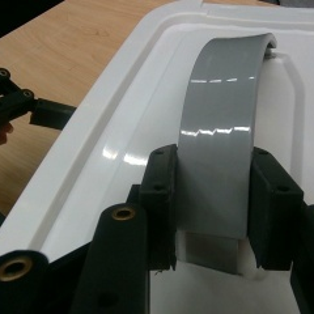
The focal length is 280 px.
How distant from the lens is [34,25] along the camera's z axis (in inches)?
19.43

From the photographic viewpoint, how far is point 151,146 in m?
0.13

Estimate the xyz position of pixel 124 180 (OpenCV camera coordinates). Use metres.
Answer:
(-0.013, 0.010, 0.121)

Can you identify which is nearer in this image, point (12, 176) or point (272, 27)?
point (272, 27)

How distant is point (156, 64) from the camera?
7.07 inches

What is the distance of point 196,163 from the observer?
9.1 centimetres

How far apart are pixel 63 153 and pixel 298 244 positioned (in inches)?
4.03

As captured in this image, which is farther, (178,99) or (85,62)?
(85,62)

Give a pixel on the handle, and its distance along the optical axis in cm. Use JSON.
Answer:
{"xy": [220, 151], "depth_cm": 8.9}

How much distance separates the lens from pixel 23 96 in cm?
20.9

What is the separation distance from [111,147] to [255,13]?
14.0 centimetres

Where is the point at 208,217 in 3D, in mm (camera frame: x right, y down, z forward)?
(17, 20, 91)

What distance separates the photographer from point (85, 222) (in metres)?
0.11

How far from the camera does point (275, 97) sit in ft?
0.50

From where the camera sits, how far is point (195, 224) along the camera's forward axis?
0.304 ft

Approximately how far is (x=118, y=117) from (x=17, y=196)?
0.19 meters

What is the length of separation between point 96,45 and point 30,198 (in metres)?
0.37

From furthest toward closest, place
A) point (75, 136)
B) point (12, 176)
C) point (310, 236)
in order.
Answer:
1. point (12, 176)
2. point (75, 136)
3. point (310, 236)
